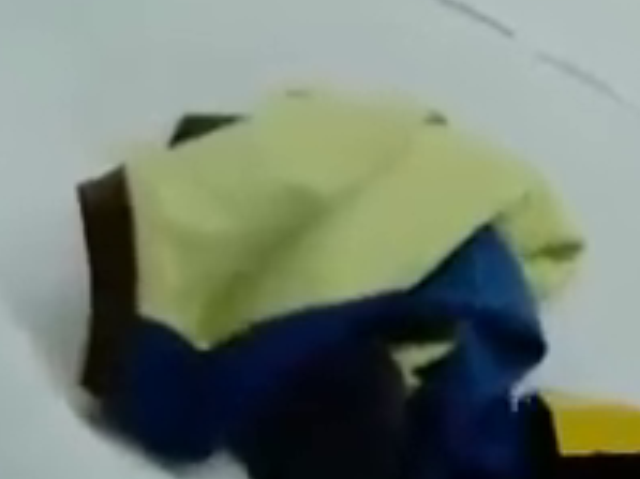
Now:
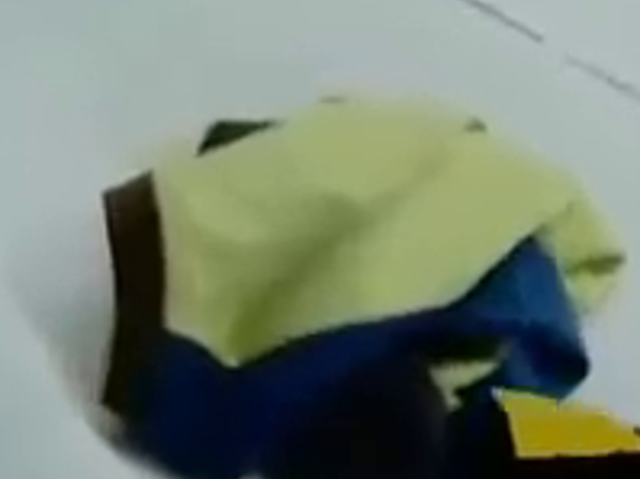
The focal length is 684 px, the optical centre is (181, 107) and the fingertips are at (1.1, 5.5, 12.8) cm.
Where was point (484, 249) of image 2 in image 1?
[441, 237]
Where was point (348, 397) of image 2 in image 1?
[309, 380]
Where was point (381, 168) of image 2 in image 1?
[343, 161]
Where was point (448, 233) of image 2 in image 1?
[406, 222]
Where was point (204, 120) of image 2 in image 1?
[173, 113]
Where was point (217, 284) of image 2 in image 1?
[186, 272]
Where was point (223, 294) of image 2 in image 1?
[192, 282]
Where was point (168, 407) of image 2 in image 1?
[142, 388]
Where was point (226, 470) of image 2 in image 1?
[199, 447]
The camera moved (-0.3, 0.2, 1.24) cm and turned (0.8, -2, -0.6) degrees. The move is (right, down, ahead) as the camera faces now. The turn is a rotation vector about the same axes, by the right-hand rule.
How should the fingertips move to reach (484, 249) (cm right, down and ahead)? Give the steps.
In image 1: (441, 237)
Lens distortion: too large to triangulate
Depth by eye ≈ 23.6 cm
Right of the camera ≈ 11.4 cm
Down from the camera ≈ 5.4 cm
From the fingertips = (right, down, depth) - fingertips = (11.4, 5.4, 23.6) - (1.1, 5.5, 12.8) = (10.3, -0.1, 10.8) cm
Would closing now pinch that exact spot? no
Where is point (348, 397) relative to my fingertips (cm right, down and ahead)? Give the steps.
In image 1: (309, 380)
Lens distortion: too large to triangulate
Depth by eye ≈ 20.6 cm
Right of the camera ≈ 5.5 cm
Down from the camera ≈ 9.6 cm
From the fingertips = (right, down, depth) - fingertips = (5.5, 9.6, 20.6) - (1.1, 5.5, 12.8) = (4.4, 4.1, 7.8) cm
Would closing now pinch that exact spot? no
